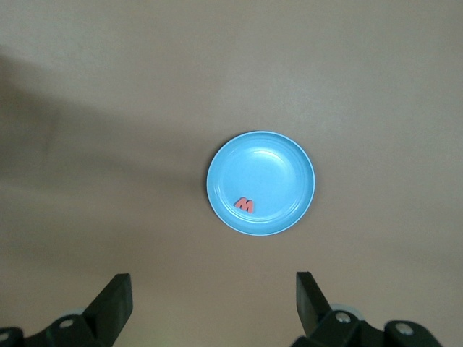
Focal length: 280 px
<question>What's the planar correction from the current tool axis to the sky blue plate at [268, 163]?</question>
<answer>Right: 7.9 cm; up: 3.8 cm.</answer>
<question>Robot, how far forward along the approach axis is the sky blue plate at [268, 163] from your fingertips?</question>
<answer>36.3 cm.</answer>
